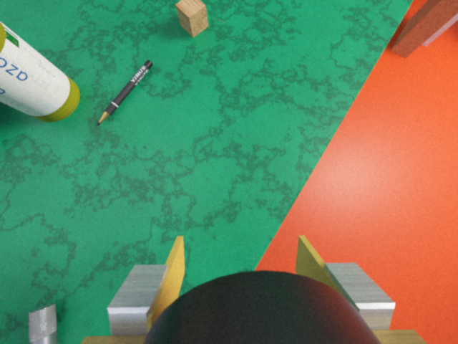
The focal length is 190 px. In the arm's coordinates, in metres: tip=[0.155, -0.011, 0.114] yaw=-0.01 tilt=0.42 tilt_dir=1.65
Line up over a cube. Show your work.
Cube: pixel (192, 16)
Spot straight below the gripper: (236, 232)
Offset right in the picture ≈ -0.049 m
Offset up in the picture ≈ 0.249 m
Picture right, in the arm's axes = (cos(yaw), sin(yaw)) = (cos(-0.01), sin(-0.01)) = (1.000, -0.010)
Picture up, in the arm's axes = (-sin(yaw), cos(yaw)) = (0.010, 1.000)
Move = offset right × picture right + offset up × picture up = -0.049 × (1.000, -0.010) + 0.249 × (0.010, 1.000) = (-0.047, 0.249) m
Goal = tip + move = (0.155, -0.011) + (-0.047, 0.249) = (0.108, 0.238) m
Length of the move = √((-0.047)² + 0.249²) = 0.253 m
Already lined up (within 0.02 m)? 0.253 ≥ 0.02, so no
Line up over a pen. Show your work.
Pen: pixel (126, 91)
Spot straight below the gripper: (236, 232)
Offset right in the picture ≈ -0.130 m
Offset up in the picture ≈ 0.163 m
Picture right, in the arm's axes = (cos(yaw), sin(yaw)) = (cos(-0.01), sin(-0.01)) = (1.000, -0.010)
Picture up, in the arm's axes = (-sin(yaw), cos(yaw)) = (0.010, 1.000)
Move = offset right × picture right + offset up × picture up = -0.130 × (1.000, -0.010) + 0.163 × (0.010, 1.000) = (-0.128, 0.164) m
Goal = tip + move = (0.155, -0.011) + (-0.128, 0.164) = (0.027, 0.153) m
Length of the move = √((-0.128)² + 0.164²) = 0.208 m
Already lined up (within 0.02 m)? 0.208 ≥ 0.02, so no
